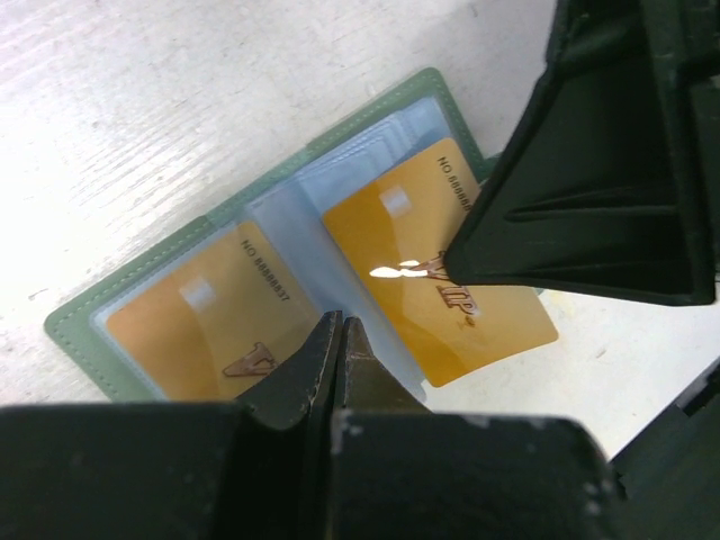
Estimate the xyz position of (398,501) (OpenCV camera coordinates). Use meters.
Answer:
(0.003, 0.015, 0.029)

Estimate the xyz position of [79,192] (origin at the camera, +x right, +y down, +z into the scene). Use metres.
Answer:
(-0.087, -0.026, 0.137)

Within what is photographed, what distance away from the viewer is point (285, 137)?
6.08 inches

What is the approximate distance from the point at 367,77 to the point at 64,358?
14.1 centimetres

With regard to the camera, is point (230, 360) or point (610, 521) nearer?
point (610, 521)

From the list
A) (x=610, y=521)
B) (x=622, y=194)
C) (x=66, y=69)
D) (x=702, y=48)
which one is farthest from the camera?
(x=66, y=69)

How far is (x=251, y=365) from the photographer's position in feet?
0.48

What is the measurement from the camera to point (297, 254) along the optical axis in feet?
0.50

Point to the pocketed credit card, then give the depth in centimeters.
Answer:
(191, 326), 14.1 centimeters

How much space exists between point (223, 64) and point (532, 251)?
0.382 feet

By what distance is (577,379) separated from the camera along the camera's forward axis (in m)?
0.21

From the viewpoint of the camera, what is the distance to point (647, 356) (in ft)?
0.74

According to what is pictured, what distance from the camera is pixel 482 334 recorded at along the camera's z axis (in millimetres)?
166

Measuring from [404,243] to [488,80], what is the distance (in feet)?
0.25

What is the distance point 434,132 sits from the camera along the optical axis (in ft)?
0.53

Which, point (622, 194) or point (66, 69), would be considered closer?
point (622, 194)

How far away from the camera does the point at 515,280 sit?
14.0 cm

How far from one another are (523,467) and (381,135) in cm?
14.1

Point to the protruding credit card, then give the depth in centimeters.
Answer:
(395,314), 16.8 centimeters
